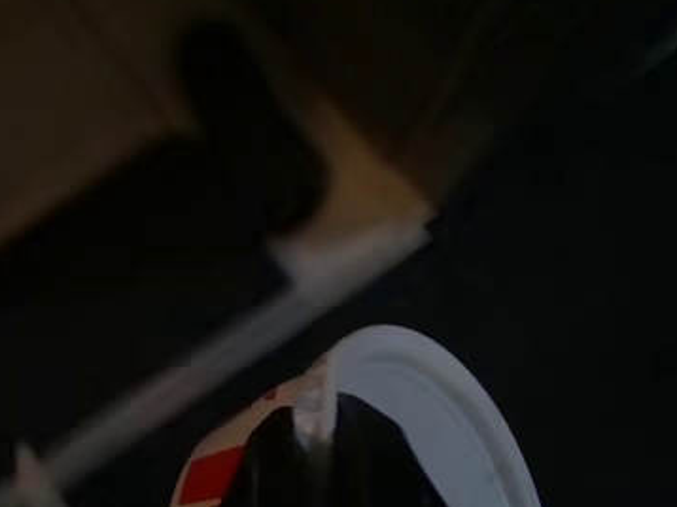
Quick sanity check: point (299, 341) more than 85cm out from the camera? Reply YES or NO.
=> NO
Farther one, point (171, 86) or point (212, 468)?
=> point (171, 86)
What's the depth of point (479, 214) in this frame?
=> 59.0cm
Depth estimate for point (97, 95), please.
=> 58.7cm
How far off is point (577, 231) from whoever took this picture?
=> 59.3cm
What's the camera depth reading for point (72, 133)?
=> 58.0cm
